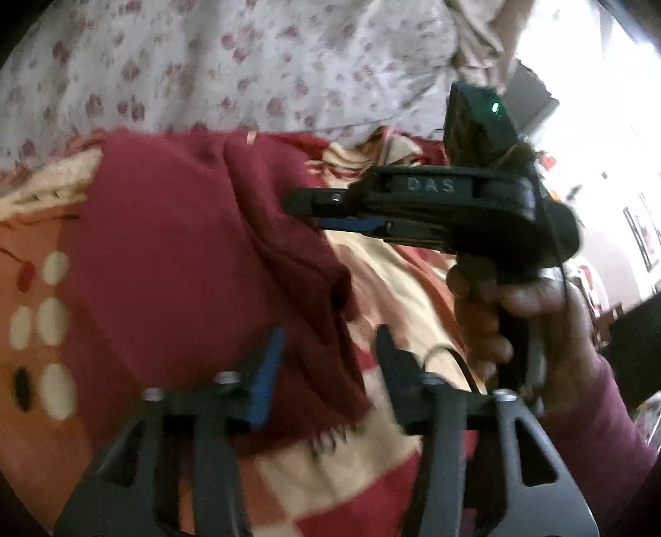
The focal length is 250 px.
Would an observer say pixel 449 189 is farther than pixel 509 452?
Yes

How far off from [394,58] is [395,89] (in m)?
0.08

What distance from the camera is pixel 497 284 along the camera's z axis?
0.12 m

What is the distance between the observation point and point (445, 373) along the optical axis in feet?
0.80

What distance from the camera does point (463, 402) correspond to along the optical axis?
67 millimetres

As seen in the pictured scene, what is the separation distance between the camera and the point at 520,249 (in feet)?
0.34

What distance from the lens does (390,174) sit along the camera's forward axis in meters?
0.11

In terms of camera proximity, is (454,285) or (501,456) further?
(454,285)

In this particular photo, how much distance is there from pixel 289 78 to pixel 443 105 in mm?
478

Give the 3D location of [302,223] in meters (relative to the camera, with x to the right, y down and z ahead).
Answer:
(-0.019, -0.036, 0.191)

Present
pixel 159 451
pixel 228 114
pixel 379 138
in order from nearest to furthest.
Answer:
pixel 159 451
pixel 228 114
pixel 379 138

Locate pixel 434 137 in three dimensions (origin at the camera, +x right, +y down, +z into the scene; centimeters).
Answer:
(29.3, -36.4, 58.6)

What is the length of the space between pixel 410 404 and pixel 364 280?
0.654ft

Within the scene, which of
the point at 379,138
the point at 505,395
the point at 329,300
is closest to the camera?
the point at 505,395

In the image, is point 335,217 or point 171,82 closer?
point 335,217

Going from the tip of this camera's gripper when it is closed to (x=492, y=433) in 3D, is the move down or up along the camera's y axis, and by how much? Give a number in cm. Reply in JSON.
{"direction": "down", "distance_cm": 1.9}

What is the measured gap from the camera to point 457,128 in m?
0.13

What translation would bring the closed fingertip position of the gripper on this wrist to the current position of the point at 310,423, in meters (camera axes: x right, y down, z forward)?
(-0.011, 0.067, 0.016)

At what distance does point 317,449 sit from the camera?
0.15 meters

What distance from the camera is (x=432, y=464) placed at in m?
0.05

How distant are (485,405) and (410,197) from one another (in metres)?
0.09

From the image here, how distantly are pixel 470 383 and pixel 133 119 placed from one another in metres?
0.53

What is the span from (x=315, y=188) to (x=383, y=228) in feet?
0.22

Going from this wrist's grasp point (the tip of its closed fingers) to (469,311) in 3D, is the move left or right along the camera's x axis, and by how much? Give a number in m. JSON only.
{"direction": "right", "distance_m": 0.085}

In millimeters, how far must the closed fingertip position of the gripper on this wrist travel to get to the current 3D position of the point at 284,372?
47

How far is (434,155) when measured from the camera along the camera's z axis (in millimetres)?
474

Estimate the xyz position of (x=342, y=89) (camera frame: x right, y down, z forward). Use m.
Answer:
(0.027, -0.324, 0.373)
